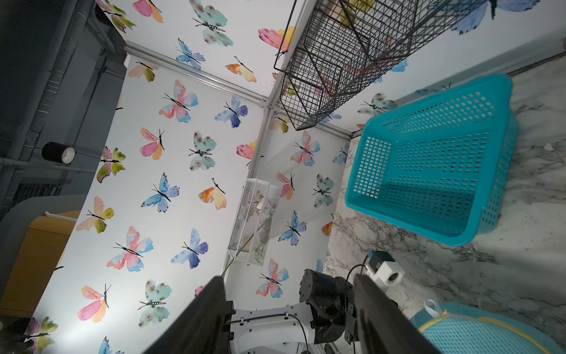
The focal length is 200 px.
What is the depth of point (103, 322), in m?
0.68
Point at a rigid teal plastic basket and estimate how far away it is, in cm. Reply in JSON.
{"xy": [398, 221], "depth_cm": 40.5}
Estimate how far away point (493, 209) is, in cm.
32.8
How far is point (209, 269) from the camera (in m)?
0.79
